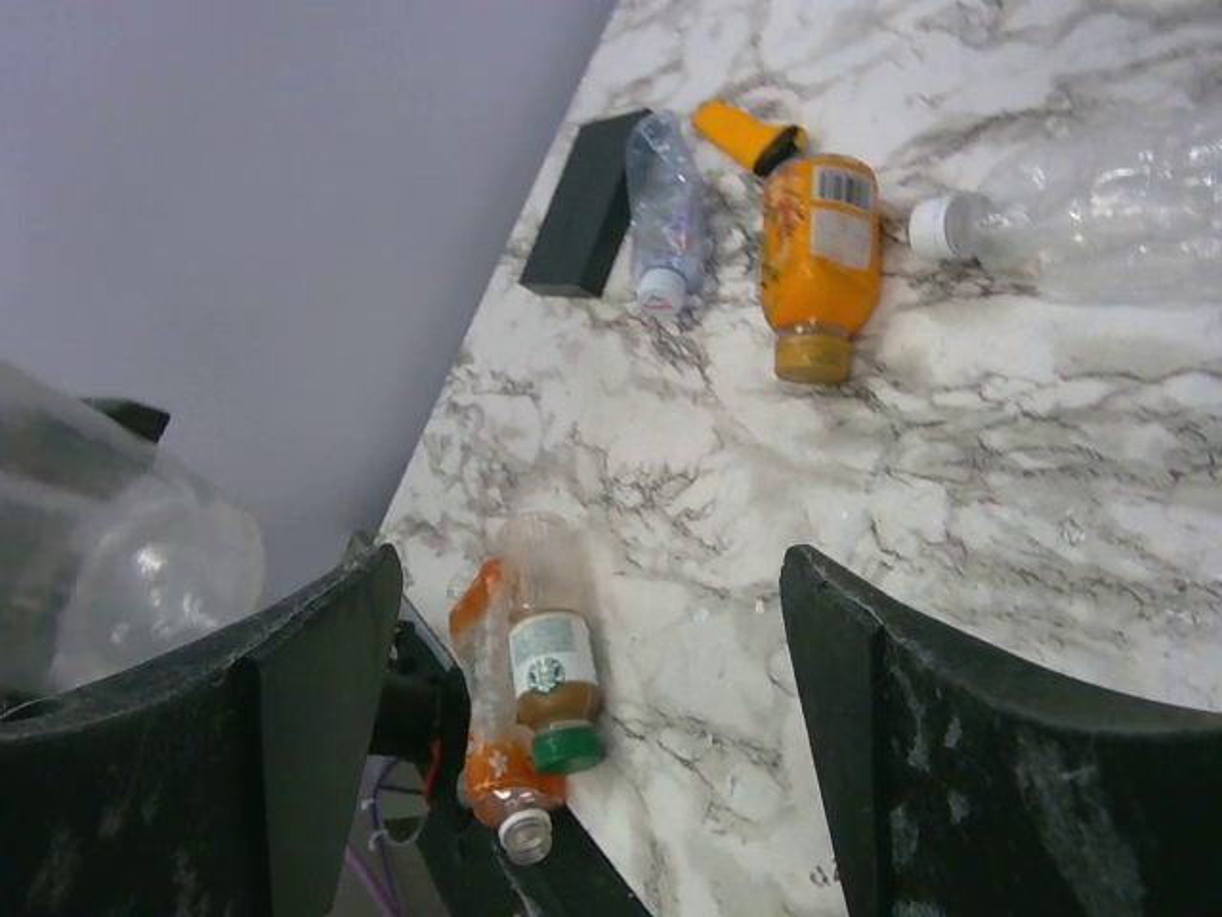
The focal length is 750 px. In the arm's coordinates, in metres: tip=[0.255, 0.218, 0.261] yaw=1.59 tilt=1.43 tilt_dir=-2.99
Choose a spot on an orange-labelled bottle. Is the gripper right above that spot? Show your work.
Orange-labelled bottle: pixel (510, 797)
Going straight down, the gripper lands at: (1036, 716)
Gap right in the image: about -0.292 m
Gap up in the image: about -0.011 m
Image right, in the arm's axes = (cos(yaw), sin(yaw)) = (cos(1.59), sin(1.59)) = (-0.019, 1.000)
Image up, in the arm's axes = (-sin(yaw), cos(yaw)) = (-1.000, -0.019)
Move = gap right * image right + gap up * image up = -0.292 * (-0.019, 1.000) + (-0.011) * (-1.000, -0.019) = (0.017, -0.292) m
Goal = tip + move = (0.255, 0.218) + (0.017, -0.292) = (0.272, -0.074) m
Distance to move = sqrt(0.017^2 + (-0.292)^2) = 0.292 m
Lined up (within 0.02 m)? 0.292 >= 0.02, so no
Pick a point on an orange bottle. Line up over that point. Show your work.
Orange bottle: pixel (821, 272)
Going straight down, the gripper lands at: (1036, 716)
Gap right in the image: about -0.028 m
Gap up in the image: about 0.220 m
Image right, in the arm's axes = (cos(yaw), sin(yaw)) = (cos(1.59), sin(1.59)) = (-0.019, 1.000)
Image up, in the arm's axes = (-sin(yaw), cos(yaw)) = (-1.000, -0.019)
Move = gap right * image right + gap up * image up = -0.028 * (-0.019, 1.000) + 0.220 * (-1.000, -0.019) = (-0.219, -0.032) m
Goal = tip + move = (0.255, 0.218) + (-0.219, -0.032) = (0.036, 0.186) m
Distance to move = sqrt((-0.219)^2 + (-0.032)^2) = 0.221 m
Already lined up (within 0.02 m)? 0.221 >= 0.02, so no
